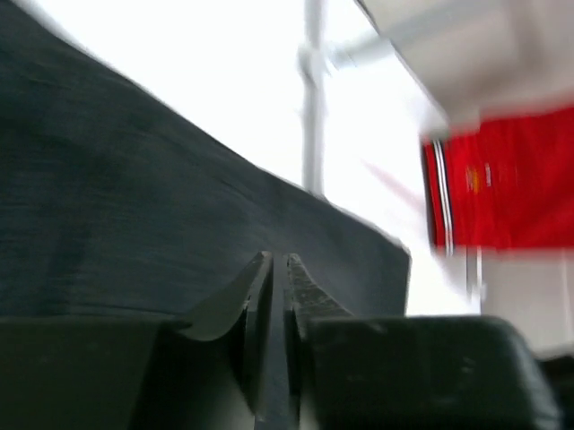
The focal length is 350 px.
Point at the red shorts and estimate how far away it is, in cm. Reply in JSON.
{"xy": [500, 185], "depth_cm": 58.8}
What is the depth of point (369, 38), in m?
0.52
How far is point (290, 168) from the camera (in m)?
0.35
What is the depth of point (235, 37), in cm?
32.0
